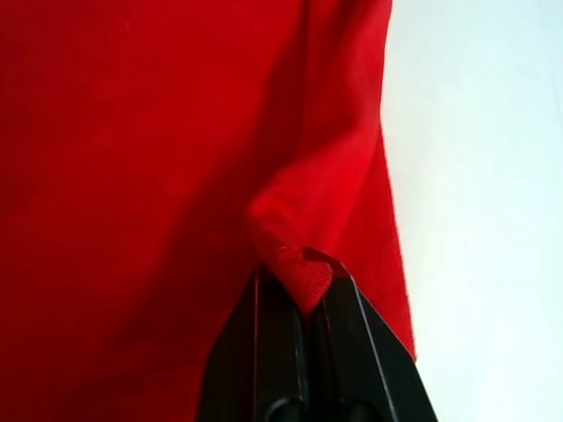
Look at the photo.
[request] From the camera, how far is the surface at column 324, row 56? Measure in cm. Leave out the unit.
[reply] 13.4
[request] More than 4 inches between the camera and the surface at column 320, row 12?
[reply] Yep.
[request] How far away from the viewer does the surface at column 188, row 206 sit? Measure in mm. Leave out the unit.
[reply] 106
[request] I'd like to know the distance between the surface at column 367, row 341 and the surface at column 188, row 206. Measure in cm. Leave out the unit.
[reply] 6.2
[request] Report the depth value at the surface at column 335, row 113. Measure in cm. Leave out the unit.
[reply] 12.5
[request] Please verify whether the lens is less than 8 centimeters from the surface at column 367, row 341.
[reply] Yep.
